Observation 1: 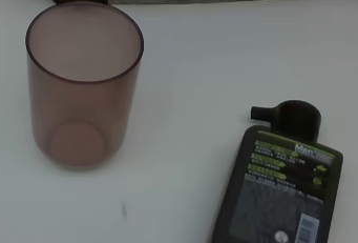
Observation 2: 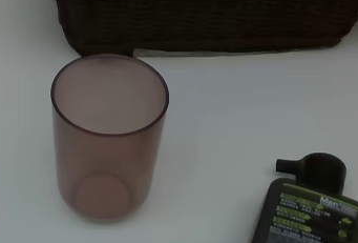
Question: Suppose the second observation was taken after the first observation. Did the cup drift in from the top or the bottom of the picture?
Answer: The top

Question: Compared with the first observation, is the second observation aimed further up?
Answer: Yes

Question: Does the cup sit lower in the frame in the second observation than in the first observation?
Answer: Yes

